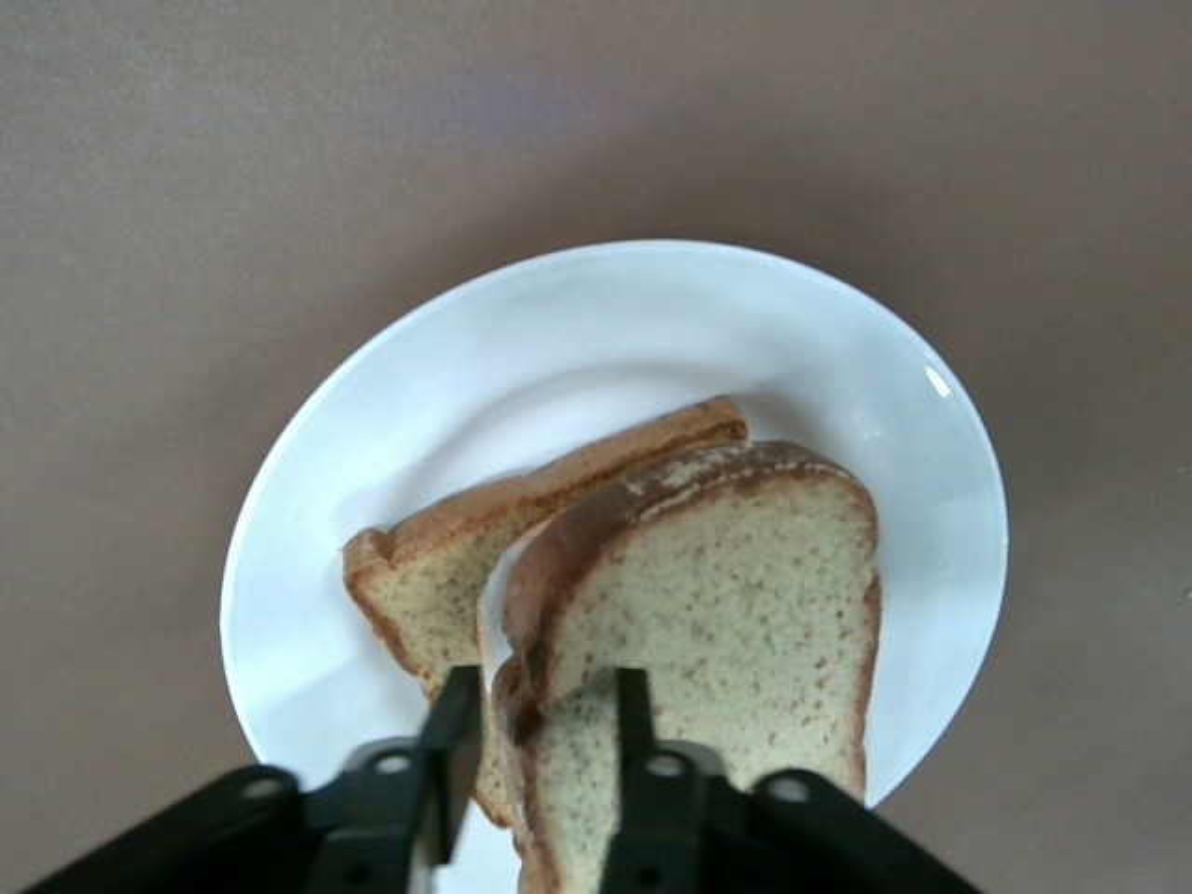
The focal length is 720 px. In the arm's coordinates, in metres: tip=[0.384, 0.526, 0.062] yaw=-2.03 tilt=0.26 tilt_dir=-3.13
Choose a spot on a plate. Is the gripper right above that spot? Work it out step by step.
Plate: pixel (561, 356)
Where the gripper would land: (553, 711)
Offset right in the image ≈ 0.007 m
Offset up in the image ≈ 0.071 m
Image right, in the arm's axes = (cos(yaw), sin(yaw)) = (cos(-2.03), sin(-2.03)) = (-0.443, -0.896)
Image up, in the arm's axes = (-sin(yaw), cos(yaw)) = (0.896, -0.443)
Move = offset right × image right + offset up × image up = 0.007 × (-0.443, -0.896) + 0.071 × (0.896, -0.443) = (0.061, -0.038) m
Goal = tip + move = (0.384, 0.526) + (0.061, -0.038) = (0.445, 0.488) m
Distance to move = √(0.061² + (-0.038)²) = 0.072 m
Lined up (within 0.02 m)? 0.072 ≥ 0.02, so no
